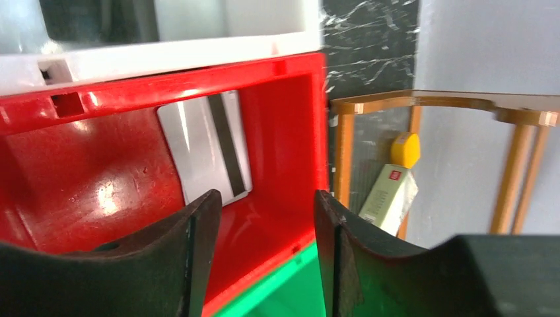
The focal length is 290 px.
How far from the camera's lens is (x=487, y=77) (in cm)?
37.6

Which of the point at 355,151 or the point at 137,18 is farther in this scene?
the point at 355,151

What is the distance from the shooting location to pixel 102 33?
5.98 inches

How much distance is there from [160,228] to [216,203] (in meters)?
0.051

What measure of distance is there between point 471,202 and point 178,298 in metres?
0.460

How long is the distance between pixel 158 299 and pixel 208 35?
17.0cm

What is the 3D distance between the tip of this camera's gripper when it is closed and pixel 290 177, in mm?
56

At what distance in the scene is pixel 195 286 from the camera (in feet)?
0.339

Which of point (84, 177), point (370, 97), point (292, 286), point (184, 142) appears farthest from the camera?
point (370, 97)

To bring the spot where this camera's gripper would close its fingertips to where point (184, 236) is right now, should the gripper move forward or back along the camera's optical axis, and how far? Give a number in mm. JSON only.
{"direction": "back", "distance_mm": 58}

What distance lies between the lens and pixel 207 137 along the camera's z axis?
0.674 ft

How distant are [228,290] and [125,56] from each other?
121mm

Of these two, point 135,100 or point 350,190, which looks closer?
point 135,100

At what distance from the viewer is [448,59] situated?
0.404 metres

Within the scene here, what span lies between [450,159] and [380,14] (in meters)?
0.237

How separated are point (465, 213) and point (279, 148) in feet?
1.235

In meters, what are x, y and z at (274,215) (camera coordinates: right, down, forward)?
(-0.005, 0.041, 0.215)

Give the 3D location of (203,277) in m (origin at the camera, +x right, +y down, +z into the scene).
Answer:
(-0.031, 0.047, 0.115)

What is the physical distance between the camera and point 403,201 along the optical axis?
35.1cm

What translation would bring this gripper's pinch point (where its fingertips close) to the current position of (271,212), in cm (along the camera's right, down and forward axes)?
(0.1, 2.1, 7.0)

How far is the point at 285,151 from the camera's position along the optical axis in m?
0.197

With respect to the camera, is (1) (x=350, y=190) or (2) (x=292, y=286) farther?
(1) (x=350, y=190)

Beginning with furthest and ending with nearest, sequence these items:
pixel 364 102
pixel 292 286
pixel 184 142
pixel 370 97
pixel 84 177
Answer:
pixel 370 97 → pixel 364 102 → pixel 292 286 → pixel 184 142 → pixel 84 177

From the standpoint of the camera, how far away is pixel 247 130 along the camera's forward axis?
0.729 ft

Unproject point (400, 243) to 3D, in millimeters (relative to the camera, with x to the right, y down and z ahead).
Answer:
(31, 21, 74)

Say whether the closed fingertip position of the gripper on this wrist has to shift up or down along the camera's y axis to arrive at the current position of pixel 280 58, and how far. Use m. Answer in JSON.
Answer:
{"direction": "up", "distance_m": 0.069}

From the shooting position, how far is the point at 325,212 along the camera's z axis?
11.2 cm
